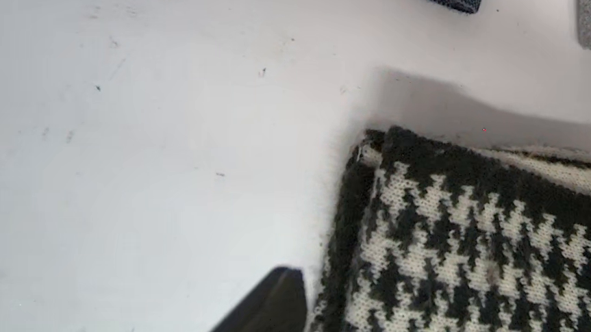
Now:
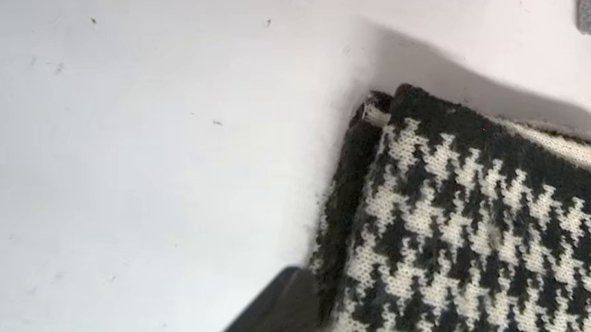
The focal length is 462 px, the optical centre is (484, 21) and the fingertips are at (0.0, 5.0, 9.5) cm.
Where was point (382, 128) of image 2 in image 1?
[375, 172]
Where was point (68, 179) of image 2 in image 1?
[83, 240]
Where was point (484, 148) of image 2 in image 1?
[478, 184]
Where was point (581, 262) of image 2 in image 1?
[585, 290]
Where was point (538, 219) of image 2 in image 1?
[539, 249]
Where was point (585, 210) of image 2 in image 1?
[588, 237]
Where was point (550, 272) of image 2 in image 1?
[553, 303]
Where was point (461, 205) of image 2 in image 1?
[456, 243]
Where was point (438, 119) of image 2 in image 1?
[427, 161]
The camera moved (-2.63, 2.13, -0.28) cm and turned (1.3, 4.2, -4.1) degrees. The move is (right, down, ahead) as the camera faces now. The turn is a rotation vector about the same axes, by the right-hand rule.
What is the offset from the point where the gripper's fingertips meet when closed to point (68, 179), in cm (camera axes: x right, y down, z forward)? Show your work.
Same point in image 1: (83, 240)
Lens distortion: small
With the camera's turn undone = (83, 240) rotated by (-1.3, -4.2, 4.1) degrees = (-2, 236)
Disparity in x = -2 − 68 = -70 px
Pixels from centre = -2 − 484 = -486 px
Depth = (focal length × move right − pixels from centre × move ahead) / disparity = (462 × (-2.63) − (-486) × (-0.28)) / (-70) = (-1215.06 − 136.08) / (-70) = -1351.14 / (-70) = 19.3 cm
Right of the camera ≈ -17.4 cm
Down from the camera ≈ 6.2 cm
Offset = (right, down, depth) − fingertips = (-17.4, 6.2, 19.3) − (0.0, 5.0, 9.5) = (-17.4, 1.2, 9.8) cm
Would closing now pinch that exact spot? no
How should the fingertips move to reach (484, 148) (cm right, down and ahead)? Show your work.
Same point in image 1: (478, 184)
Lens distortion: small
With the camera's turn undone = (478, 184) rotated by (-1.3, -4.2, 4.1) degrees = (432, 195)
Disparity in x = 432 − 484 = -52 px
Pixels from centre = 432 − 484 = -52 px
Depth = (focal length × move right − pixels from centre × move ahead) / disparity = (462 × (-2.63) − (-52) × (-0.28)) / (-52) = (-1215.06 − 14.56) / (-52) = -1229.62 / (-52) = 23.6 cm
Right of the camera ≈ 0.0 cm
Down from the camera ≈ 6.1 cm
Offset = (right, down, depth) − fingertips = (0.0, 6.1, 23.6) − (0.0, 5.0, 9.5) = (0.0, 1.1, 14.1) cm
Would closing now pinch that exact spot? no
